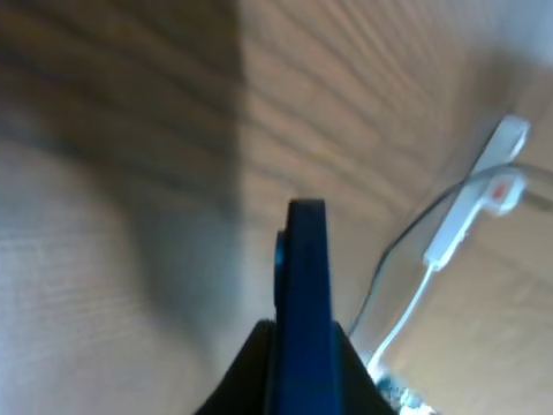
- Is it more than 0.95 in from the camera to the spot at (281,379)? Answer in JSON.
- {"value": true}
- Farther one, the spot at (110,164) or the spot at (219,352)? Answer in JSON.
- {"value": "spot at (219,352)"}
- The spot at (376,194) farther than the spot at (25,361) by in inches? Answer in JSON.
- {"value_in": 5}
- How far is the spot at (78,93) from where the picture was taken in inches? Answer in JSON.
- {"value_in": 3}
